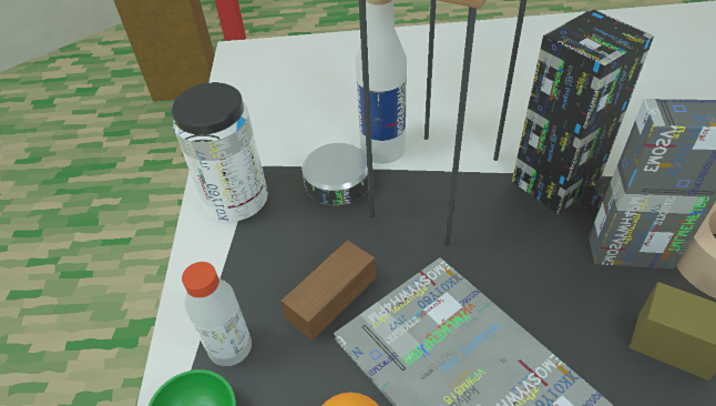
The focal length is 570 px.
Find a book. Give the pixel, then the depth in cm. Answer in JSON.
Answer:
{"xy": [471, 378], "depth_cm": 53.0}

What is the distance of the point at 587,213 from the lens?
67.3 centimetres

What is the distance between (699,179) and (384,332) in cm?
32.0

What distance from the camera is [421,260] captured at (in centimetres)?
64.0

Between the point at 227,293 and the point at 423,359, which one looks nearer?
the point at 227,293

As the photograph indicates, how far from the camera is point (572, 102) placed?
578 mm

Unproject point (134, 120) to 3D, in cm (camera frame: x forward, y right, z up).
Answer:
(212.2, -84.5, 31.2)

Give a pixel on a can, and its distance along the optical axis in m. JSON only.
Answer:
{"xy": [336, 174], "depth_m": 0.690}

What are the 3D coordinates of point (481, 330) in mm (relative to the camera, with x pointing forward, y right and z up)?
(564, 122, -126)

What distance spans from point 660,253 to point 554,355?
0.543 feet

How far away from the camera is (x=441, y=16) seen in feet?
8.22

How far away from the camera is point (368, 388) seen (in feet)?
1.77

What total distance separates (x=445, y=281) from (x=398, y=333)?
8.1 centimetres

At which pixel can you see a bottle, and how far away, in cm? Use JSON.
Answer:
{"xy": [382, 80], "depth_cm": 65.5}

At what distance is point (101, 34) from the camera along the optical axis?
257.0cm

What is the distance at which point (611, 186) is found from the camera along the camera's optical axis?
1.913 feet

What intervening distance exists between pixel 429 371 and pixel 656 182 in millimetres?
270

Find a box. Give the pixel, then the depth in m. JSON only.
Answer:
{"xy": [670, 179], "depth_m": 0.525}

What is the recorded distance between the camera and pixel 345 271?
58.6 cm
